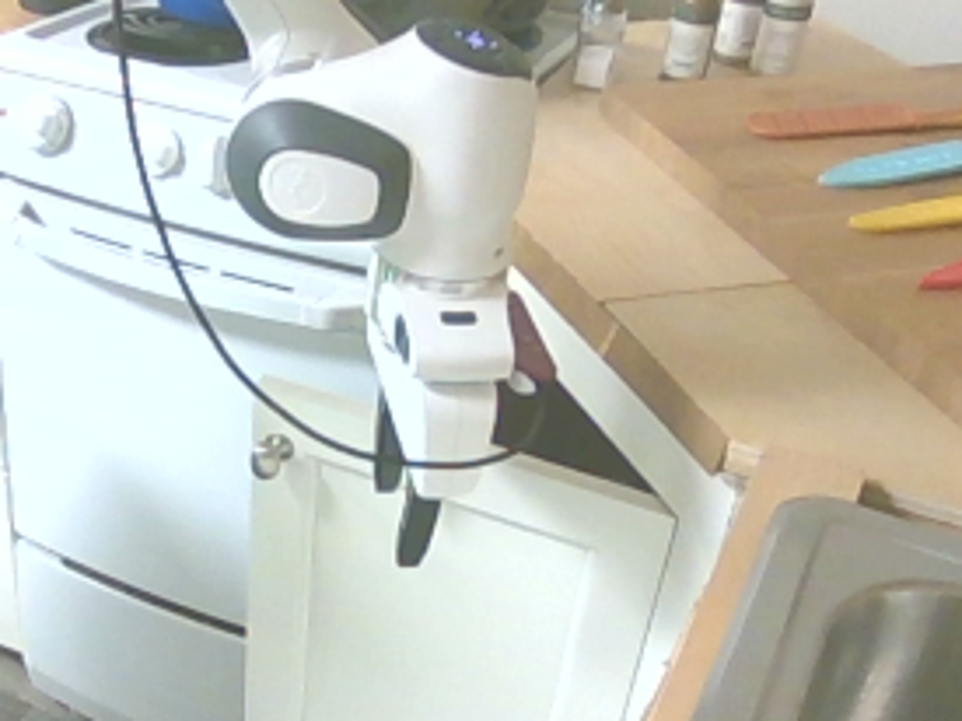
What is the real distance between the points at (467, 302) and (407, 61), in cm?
14.5
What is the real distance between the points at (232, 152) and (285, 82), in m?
0.05
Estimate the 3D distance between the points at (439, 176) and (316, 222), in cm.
7.4
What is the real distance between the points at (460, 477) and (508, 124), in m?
0.21
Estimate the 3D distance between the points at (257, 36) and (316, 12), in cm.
4.0
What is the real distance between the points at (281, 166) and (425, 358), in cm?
13.7
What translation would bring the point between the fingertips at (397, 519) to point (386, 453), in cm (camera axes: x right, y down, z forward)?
-0.7, -4.8, 0.7
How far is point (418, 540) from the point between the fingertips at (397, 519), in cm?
5.1
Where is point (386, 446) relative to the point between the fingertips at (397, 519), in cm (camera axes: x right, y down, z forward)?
-0.7, -5.3, 0.3
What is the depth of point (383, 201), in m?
0.78
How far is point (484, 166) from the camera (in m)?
0.78
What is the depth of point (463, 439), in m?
0.83
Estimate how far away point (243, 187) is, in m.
0.80
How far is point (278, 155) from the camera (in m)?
0.78
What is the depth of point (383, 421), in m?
0.98
